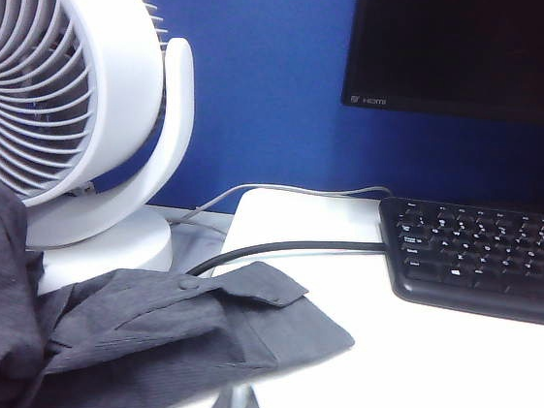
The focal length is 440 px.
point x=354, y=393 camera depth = 0.252 m
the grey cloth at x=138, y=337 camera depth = 0.217 m
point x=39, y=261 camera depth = 0.335 m
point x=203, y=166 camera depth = 0.586 m
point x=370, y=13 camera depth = 0.368 m
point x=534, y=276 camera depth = 0.346 m
